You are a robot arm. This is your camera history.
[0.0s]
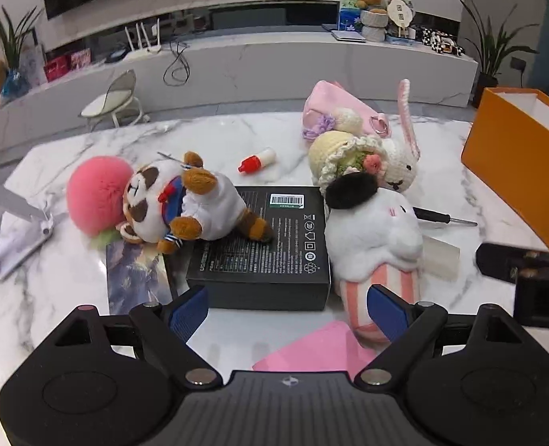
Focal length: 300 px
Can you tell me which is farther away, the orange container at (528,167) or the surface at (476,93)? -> surface at (476,93)
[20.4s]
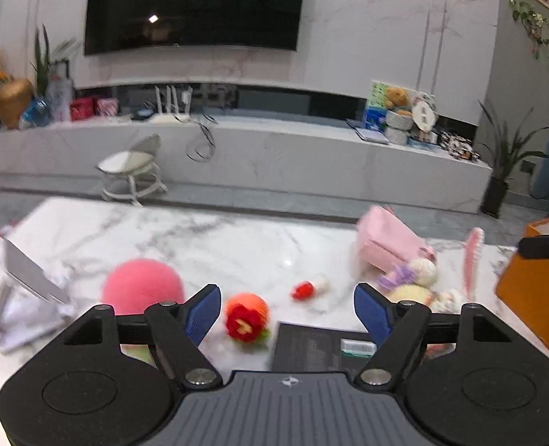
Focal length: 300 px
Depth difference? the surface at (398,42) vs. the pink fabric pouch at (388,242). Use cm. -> 93.2
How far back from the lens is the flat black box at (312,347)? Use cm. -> 22.9
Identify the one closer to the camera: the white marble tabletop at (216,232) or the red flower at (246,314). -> red flower
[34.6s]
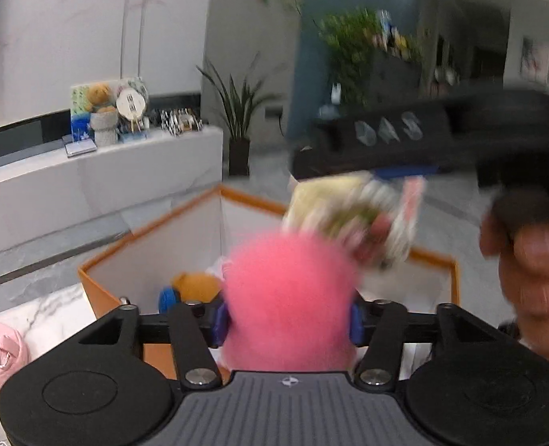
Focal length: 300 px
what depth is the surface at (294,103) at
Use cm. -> 213.1
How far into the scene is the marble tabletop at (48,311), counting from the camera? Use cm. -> 28.0
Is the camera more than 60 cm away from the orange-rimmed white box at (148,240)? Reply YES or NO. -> NO.
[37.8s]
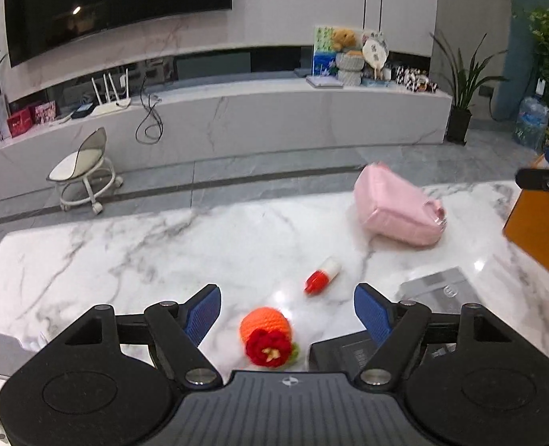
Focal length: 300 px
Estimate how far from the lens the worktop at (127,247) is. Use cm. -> 33.9
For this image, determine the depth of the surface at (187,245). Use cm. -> 34.1
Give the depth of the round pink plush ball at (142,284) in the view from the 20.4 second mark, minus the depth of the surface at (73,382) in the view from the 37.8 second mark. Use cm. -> 17.9
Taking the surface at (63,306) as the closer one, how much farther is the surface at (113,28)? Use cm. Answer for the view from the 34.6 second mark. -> 77.6
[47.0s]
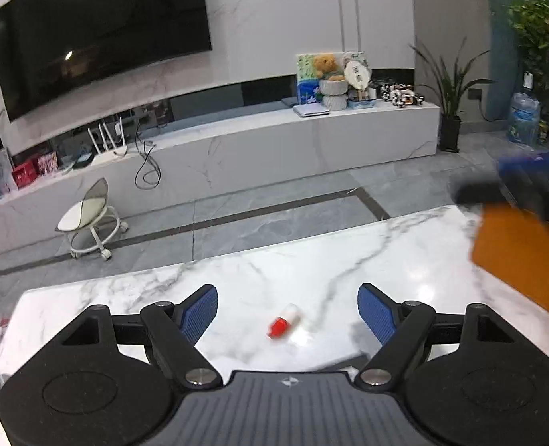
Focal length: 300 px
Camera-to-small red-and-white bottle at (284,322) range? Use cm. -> 32.4
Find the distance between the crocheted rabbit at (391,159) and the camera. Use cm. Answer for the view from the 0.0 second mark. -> 22.5
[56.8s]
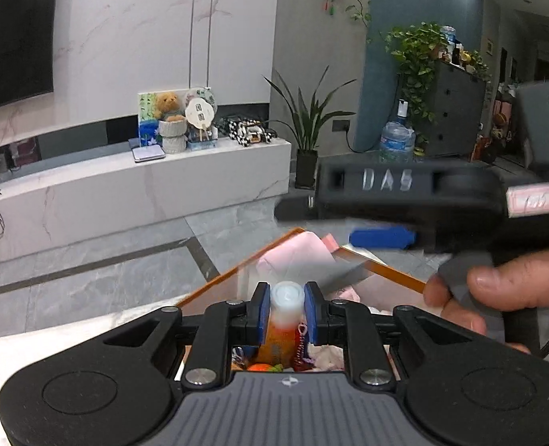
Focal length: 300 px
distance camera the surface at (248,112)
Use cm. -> 164.6
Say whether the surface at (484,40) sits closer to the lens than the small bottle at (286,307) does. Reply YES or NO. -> NO.
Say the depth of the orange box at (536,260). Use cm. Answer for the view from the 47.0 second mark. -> 26.5
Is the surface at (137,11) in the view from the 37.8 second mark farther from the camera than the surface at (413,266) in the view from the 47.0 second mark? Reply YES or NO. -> YES.
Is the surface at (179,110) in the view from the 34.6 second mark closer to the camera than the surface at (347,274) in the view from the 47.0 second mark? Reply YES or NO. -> NO.
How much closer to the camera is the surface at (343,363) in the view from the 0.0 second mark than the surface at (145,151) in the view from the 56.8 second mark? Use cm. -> 116.2
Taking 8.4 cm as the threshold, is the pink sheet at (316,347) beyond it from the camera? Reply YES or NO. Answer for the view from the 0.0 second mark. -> YES.
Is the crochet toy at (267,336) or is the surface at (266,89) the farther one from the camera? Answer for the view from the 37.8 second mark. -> surface at (266,89)
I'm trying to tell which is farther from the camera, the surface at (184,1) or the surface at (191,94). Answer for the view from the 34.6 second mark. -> surface at (191,94)
